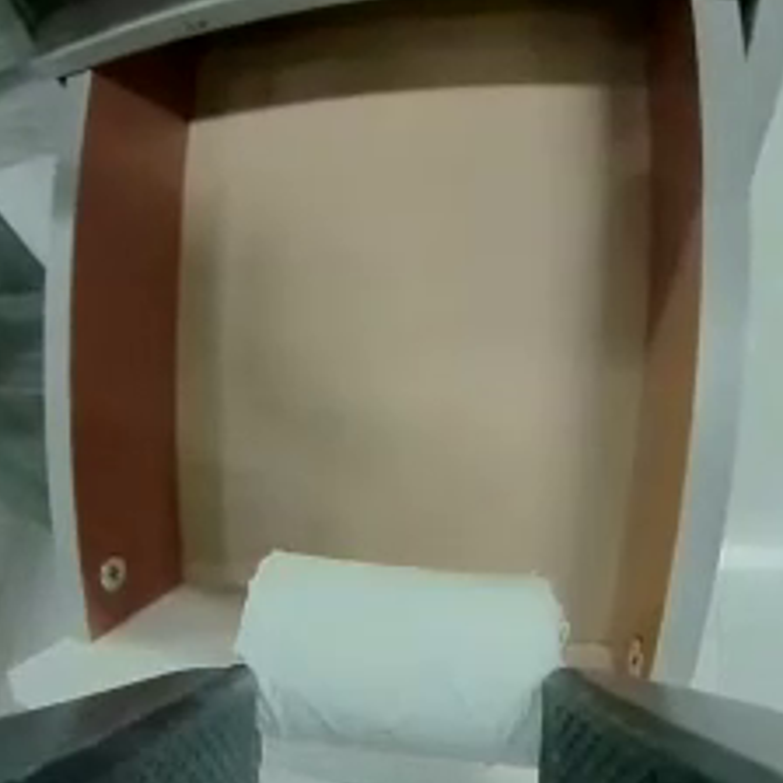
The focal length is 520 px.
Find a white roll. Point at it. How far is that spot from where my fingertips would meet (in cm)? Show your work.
Where the fingertips would meet: at (378, 657), depth ≈ 10.7 cm
White roll: at (393, 655), depth ≈ 7.9 cm
Forward = object depth − fingertip depth = 7.9 − 10.7 = -2.8 cm
Right of the fingertips ≈ 0.4 cm
Down from the fingertips ≈ -1.4 cm
Total distance = √(forward² + right² + down²) = √((-2.8)² + 0.4² + (-1.4)²) = 3.2 cm
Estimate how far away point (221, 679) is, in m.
0.074
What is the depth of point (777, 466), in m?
0.553
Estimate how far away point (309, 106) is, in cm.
17.2
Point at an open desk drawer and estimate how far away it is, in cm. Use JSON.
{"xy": [424, 291], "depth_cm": 17.0}
